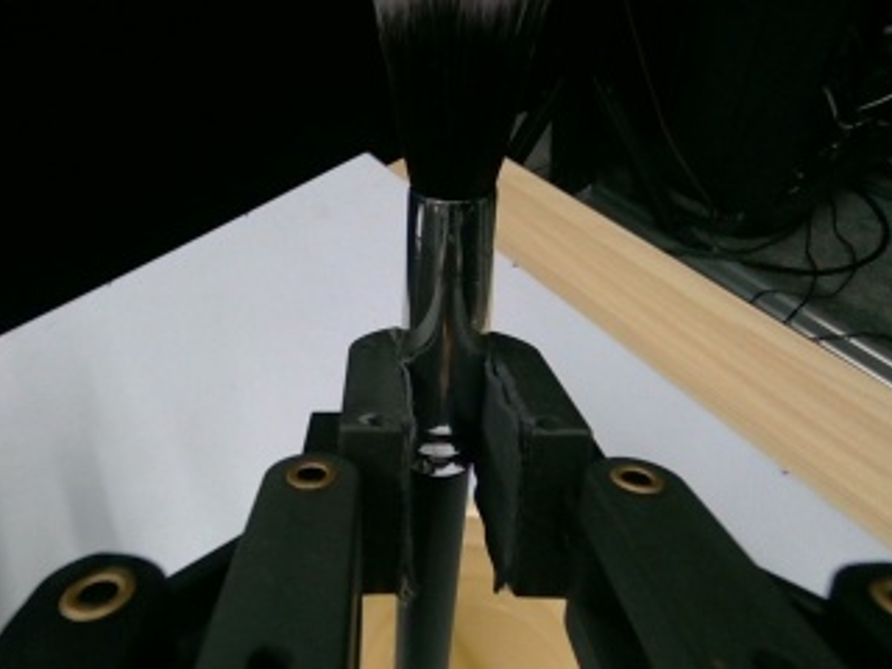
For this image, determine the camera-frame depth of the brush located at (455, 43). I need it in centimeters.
It's 6.6 centimetres away.
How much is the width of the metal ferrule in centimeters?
Approximately 1.1 centimetres.
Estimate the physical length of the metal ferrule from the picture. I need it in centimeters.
around 4.0 centimetres
